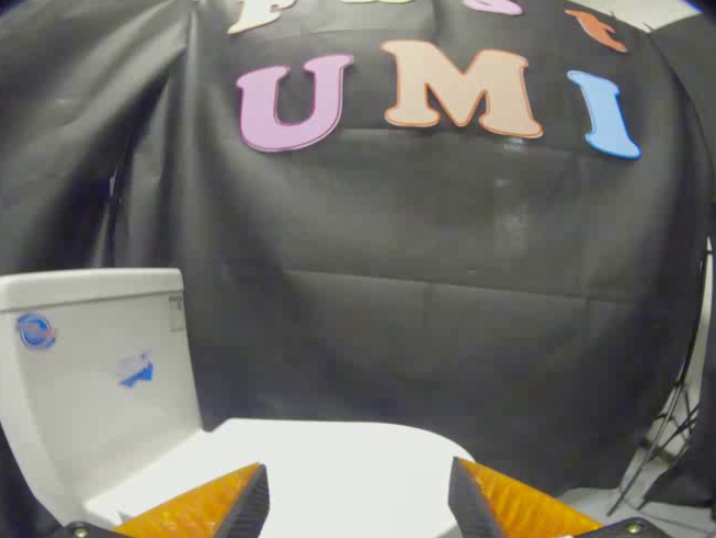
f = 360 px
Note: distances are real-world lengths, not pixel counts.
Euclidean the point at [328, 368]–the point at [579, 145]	75.2 centimetres
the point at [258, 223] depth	70.0 centimetres
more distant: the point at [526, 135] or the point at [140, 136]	the point at [140, 136]
